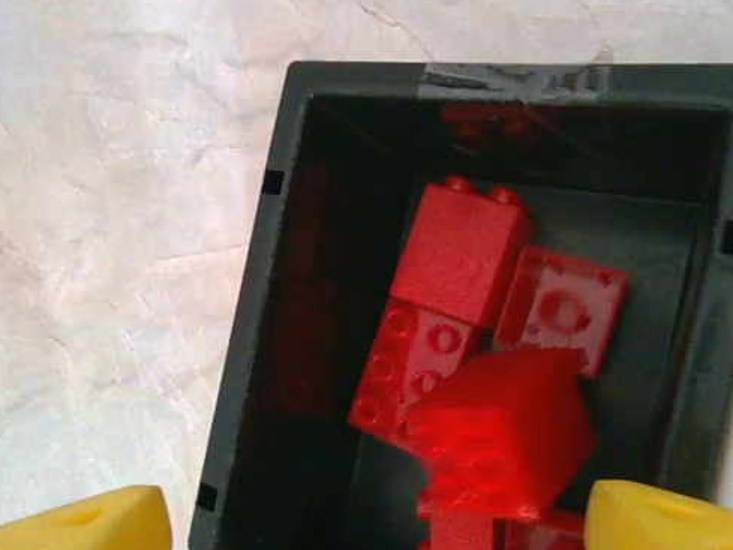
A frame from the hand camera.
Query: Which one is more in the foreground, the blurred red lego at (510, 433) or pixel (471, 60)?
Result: blurred red lego at (510, 433)
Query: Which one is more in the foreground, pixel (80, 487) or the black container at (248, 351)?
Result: black container at (248, 351)
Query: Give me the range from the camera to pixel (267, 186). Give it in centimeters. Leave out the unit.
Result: 16.5
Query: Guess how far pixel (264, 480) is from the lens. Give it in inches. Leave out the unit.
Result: 7.0
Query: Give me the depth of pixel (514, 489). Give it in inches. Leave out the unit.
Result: 5.7
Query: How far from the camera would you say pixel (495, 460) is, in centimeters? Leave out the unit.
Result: 14.6
